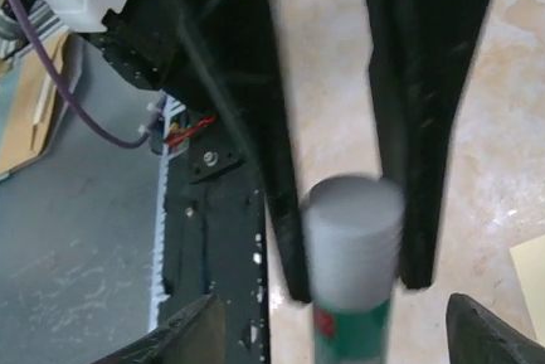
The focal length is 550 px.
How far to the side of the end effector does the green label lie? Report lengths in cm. 0.3 cm to the right
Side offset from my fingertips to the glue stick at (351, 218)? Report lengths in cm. 0.4 cm to the right
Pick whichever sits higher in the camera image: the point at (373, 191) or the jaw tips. The point at (373, 191)
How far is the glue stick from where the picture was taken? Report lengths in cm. Approx. 10.2 cm
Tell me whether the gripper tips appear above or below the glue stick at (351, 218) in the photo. Below
